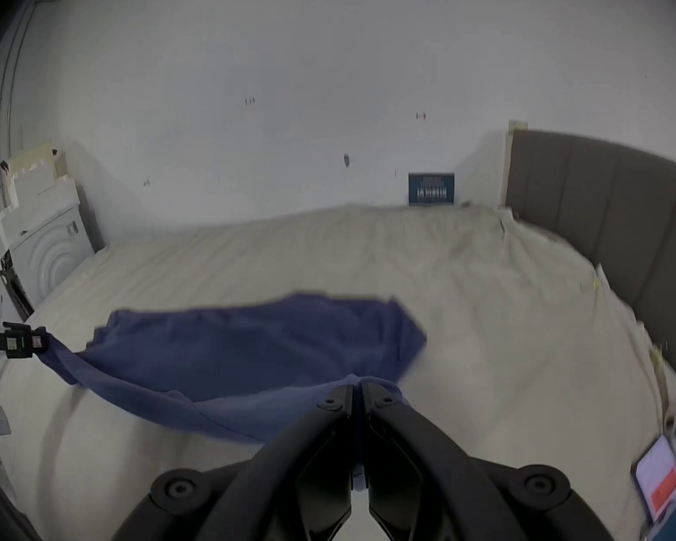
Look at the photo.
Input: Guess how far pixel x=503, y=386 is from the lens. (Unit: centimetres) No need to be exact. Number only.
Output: 22
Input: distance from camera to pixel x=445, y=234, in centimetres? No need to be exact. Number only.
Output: 58
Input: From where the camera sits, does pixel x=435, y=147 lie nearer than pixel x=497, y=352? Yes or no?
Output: no
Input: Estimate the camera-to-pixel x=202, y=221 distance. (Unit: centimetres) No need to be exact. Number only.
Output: 104
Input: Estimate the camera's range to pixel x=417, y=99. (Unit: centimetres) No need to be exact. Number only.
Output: 71
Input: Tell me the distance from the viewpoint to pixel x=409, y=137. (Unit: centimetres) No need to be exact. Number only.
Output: 78
